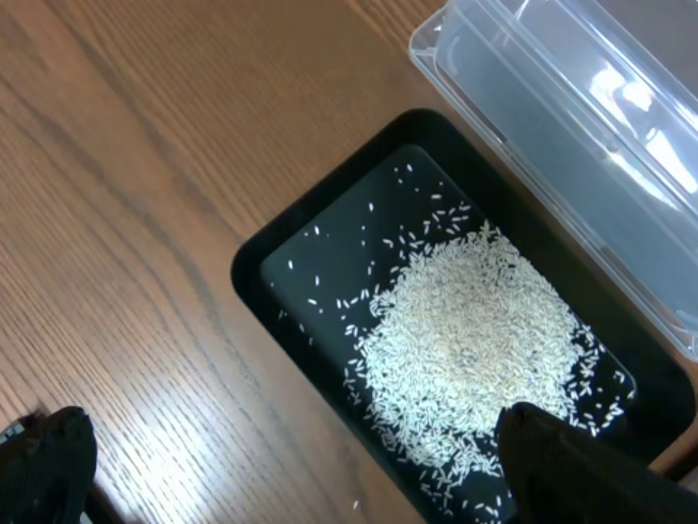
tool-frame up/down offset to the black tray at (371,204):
0.045m down
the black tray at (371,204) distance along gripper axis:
0.266m
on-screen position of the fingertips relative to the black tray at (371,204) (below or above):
below
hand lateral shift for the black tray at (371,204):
0.059m right
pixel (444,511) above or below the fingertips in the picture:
below
